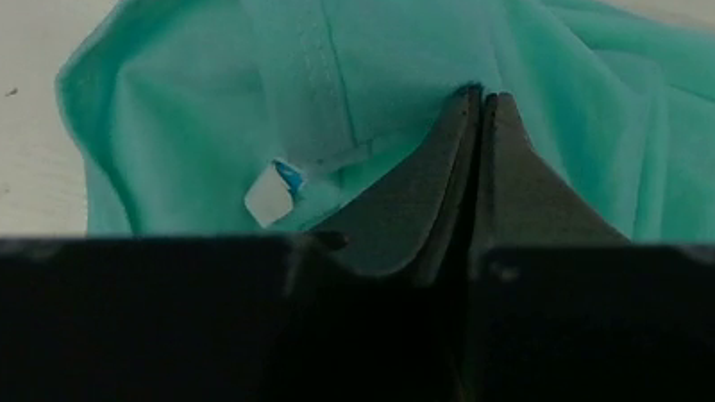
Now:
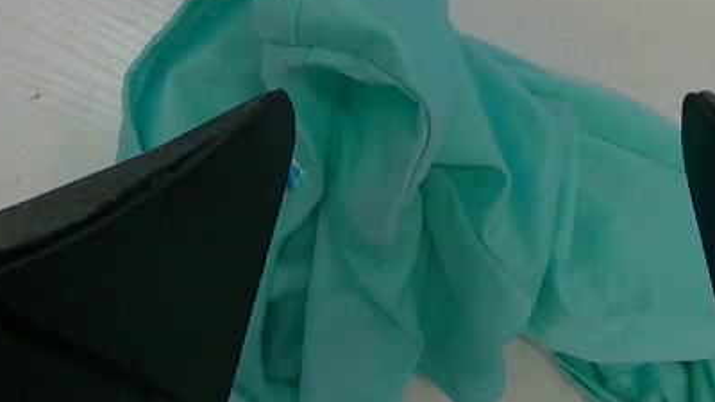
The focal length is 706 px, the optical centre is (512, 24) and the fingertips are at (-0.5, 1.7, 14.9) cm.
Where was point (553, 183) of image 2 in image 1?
[632, 167]
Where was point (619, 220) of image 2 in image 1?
out of view
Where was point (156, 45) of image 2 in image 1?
[88, 51]
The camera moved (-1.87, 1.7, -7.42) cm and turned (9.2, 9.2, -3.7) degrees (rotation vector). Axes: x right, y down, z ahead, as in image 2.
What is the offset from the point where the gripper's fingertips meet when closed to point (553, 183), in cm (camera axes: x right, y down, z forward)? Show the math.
In image 1: (632, 167)
Lens distortion: small
With the camera's turn undone = (632, 167) rotated by (-9.2, -9.2, 3.7) degrees = (507, 292)
Shift in y = 292 - 183 = 109 px
Pixels from centre = 292 - 24 = 268 px
Depth = (focal length · move down - pixels from centre · move ahead) / shift = (706 · 1.7 - 268 · (-7.42)) / 109 = (1200.2 - (-1988.56)) / 109 = 3188.76 / 109 = 29.3 cm
Right of the camera = (x - centre x) · depth / focal length = (553 - 512) · 29.3 / 706 = 1.7 cm
Down from the camera = (y - centre y) · depth / focal length = (183 - 24) · 29.3 / 706 = 6.6 cm
Offset = (right, down, depth) - fingertips = (1.7, 6.6, 29.3) - (-0.5, 1.7, 14.9) = (2.2, 4.9, 14.4) cm
Is that point where the fingertips would close? no
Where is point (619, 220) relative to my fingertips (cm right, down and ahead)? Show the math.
In image 1: out of view, so can't triangulate
Estimated depth ≈ 31.4 cm
Right of the camera = (x - centre x) · depth / focal length = (619 - 512) · 31.4 / 706 = 4.8 cm
Down from the camera = (y - centre y) · depth / focal length = (220 - 24) · 31.4 / 706 = 8.7 cm
Offset = (right, down, depth) - fingertips = (4.8, 8.7, 31.4) - (-0.5, 1.7, 14.9) = (5.3, 7.0, 16.5) cm
Is that point where the fingertips would close? no
